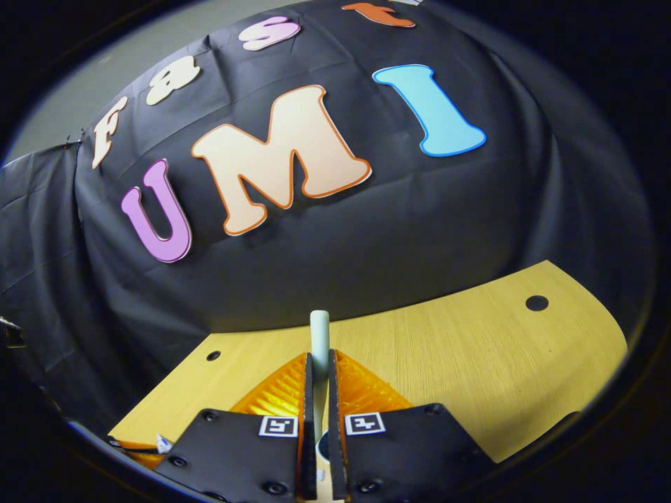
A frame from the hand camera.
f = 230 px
viewer distance to the toothbrush handle at pixel (319, 332)	14.0 centimeters
the desktop at pixel (466, 349) depth from viewpoint	30.8 centimeters
the black cloth wall at pixel (361, 230) z-depth	46.7 centimeters
the spot at pixel (271, 232) / the desktop at pixel (466, 349) distance	48.3 centimeters
